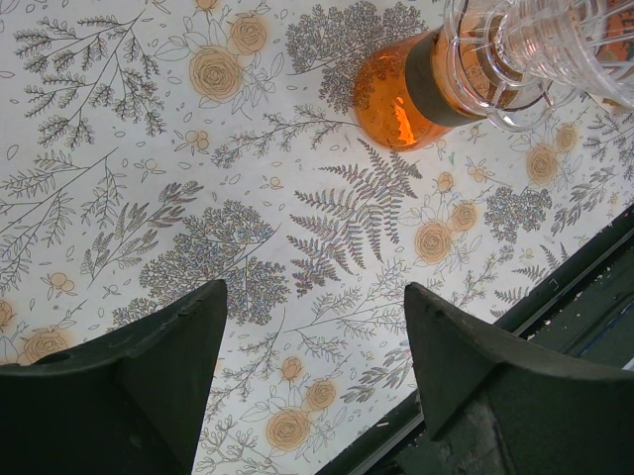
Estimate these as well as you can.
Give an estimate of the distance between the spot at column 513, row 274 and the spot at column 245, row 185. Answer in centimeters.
28.5 cm.

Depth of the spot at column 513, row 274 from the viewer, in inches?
15.6 in.

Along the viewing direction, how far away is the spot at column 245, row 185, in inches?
12.2 in.

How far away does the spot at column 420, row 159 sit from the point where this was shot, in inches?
13.8 in.

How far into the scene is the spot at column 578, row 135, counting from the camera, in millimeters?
403 mm.

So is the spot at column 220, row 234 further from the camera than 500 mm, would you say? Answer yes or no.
No.

